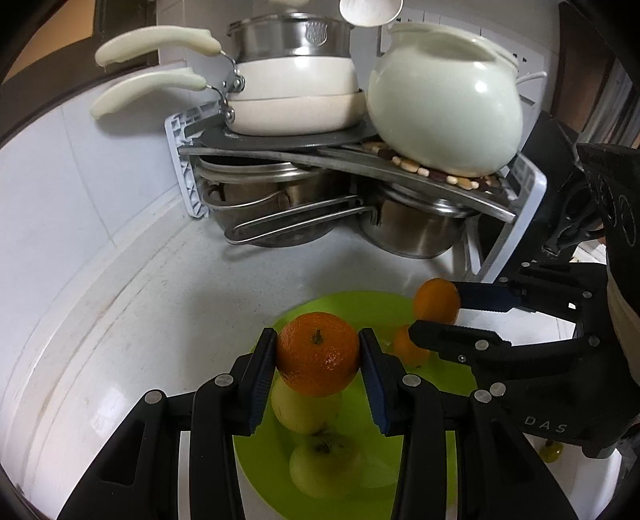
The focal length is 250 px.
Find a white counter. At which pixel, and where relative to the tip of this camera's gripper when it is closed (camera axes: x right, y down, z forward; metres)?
(160,280), offset (-0.195, -0.023, 0.132)

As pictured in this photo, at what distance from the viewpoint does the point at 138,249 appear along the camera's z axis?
0.26 metres

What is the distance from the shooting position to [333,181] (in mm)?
258

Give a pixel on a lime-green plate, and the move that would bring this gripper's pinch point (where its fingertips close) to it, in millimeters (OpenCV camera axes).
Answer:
(256, 452), offset (-43, 94, 6)

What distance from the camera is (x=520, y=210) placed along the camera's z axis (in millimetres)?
150

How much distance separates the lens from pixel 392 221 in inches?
10.47

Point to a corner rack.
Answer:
(528, 208)

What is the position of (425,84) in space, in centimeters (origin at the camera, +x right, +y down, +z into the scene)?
(7.7, -13.3, 12.5)

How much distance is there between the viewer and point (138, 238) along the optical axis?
0.26 metres

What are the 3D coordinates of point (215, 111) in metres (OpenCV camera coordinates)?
(-0.143, -0.225, 0.270)

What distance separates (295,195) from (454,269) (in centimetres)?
21.9

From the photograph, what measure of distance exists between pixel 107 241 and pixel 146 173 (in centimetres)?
10.0

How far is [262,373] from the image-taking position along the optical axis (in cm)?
8.5

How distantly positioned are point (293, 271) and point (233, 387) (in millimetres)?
209

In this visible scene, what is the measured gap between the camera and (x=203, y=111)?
0.25 meters

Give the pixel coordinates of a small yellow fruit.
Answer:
(551, 451)

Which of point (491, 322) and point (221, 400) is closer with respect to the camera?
point (221, 400)

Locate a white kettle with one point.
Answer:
[444, 108]

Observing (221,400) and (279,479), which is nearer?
(221,400)

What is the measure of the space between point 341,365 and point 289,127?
214 millimetres

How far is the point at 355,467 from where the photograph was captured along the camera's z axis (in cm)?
11.3

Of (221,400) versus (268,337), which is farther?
(268,337)
